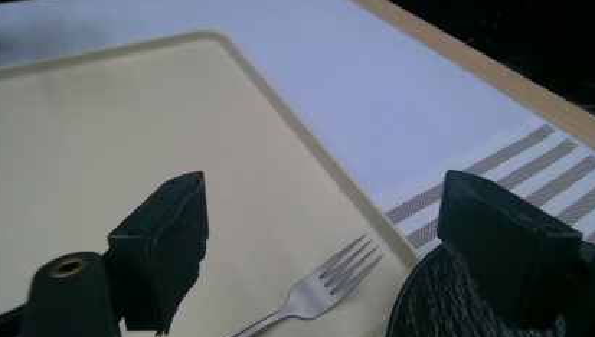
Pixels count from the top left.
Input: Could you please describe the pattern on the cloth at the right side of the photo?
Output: It has grey-brown stripes on a white background.
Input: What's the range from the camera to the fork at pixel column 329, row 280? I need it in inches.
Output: 7.8
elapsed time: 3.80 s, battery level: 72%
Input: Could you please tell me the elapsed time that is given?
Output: 3.80 s
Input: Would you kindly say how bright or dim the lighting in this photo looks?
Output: Fairly dim
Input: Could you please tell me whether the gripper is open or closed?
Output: It is open.
